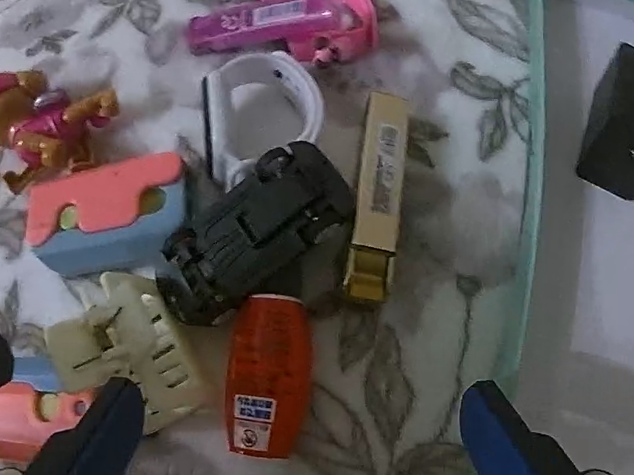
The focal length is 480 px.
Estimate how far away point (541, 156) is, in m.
0.147
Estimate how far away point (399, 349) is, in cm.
16.3
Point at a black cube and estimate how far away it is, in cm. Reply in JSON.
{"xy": [629, 133], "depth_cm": 13.8}
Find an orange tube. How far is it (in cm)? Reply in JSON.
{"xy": [270, 344], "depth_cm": 14.9}
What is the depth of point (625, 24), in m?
0.197
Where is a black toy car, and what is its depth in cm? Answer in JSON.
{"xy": [296, 197], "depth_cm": 15.2}
